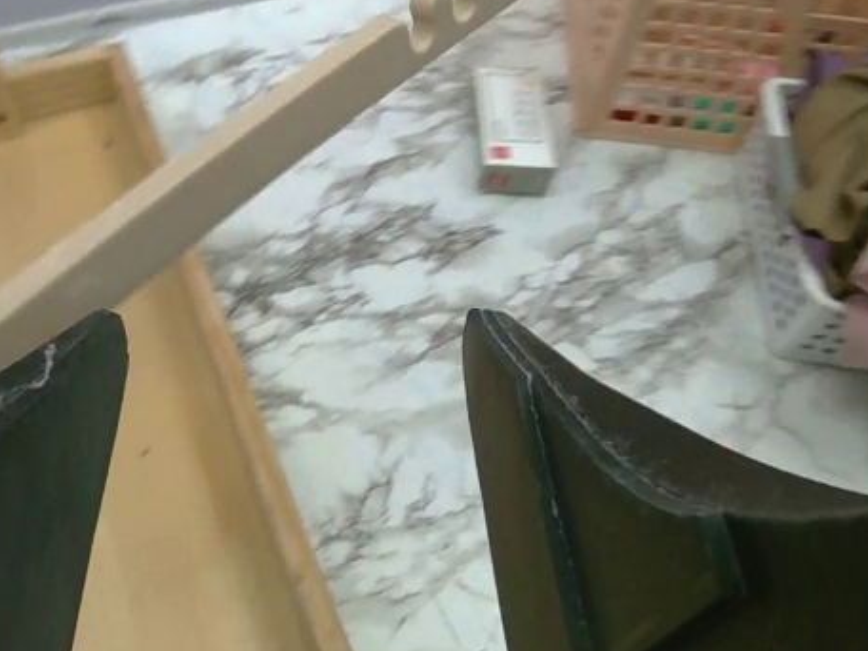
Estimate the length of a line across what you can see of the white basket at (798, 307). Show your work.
True span ≈ 20.7 cm
Edges: (763, 86), (810, 362)
Span in pixels = √((810 − 763)² + (362 − 86)²) = 280 px
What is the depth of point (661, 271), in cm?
61.8
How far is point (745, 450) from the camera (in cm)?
53.3
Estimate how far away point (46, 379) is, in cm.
10.6
